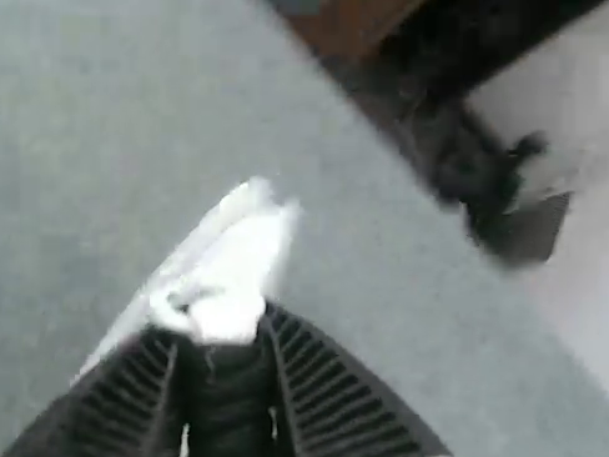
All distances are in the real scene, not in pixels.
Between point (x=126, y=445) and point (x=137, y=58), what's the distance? 39.3 centimeters
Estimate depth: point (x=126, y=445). 8.4 centimeters
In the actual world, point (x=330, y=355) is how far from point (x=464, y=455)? 41.4 centimeters
